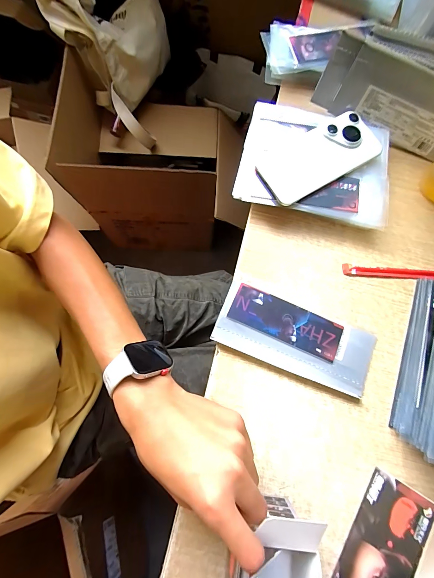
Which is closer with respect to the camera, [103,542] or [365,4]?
[365,4]

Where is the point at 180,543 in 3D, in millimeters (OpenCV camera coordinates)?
(-39, 267, 278)

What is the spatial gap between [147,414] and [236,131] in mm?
932

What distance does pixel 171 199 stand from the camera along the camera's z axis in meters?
0.791

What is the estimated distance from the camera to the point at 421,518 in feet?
0.736

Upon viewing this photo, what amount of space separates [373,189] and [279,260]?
0.489 feet

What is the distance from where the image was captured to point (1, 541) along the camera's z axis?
1.690 feet

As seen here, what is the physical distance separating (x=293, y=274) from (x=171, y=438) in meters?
0.231

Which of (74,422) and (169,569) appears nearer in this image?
(169,569)

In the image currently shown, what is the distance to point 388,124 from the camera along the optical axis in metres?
0.372

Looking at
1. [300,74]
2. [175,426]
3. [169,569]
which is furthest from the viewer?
[300,74]

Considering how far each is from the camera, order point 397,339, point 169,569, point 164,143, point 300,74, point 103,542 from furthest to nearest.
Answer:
point 164,143
point 103,542
point 300,74
point 397,339
point 169,569

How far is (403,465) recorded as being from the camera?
0.302m

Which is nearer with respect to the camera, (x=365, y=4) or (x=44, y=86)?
(x=365, y=4)

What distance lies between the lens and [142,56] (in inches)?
31.70

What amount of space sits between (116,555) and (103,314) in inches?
30.12

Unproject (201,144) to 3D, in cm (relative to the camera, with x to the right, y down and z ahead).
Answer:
(-5.1, -47.6, 90.3)

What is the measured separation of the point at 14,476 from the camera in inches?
11.31

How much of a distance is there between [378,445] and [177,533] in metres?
0.241

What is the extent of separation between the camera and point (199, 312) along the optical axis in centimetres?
49.7

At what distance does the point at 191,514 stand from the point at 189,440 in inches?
5.78

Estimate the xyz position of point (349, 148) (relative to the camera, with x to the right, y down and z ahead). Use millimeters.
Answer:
(166, -176, 344)

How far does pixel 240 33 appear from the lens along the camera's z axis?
0.915 m
